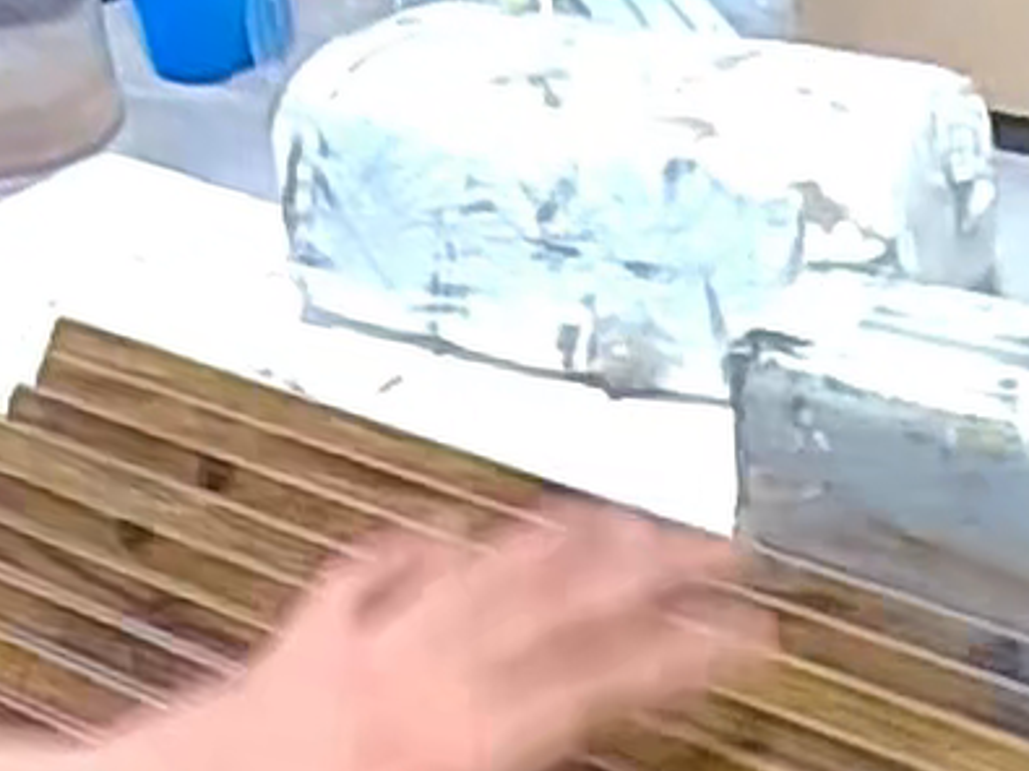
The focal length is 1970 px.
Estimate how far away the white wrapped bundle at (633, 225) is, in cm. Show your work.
Edge pixels: (271, 153), (994, 244)
True size ≈ 26.9 cm
Size in pixels = sqrt((994 - 271)^2 + (244 - 153)^2) = 729 px
Distance from the camera = focal length * true size / size in pixels = 1970 * 26.9 / 729 = 72.7 cm
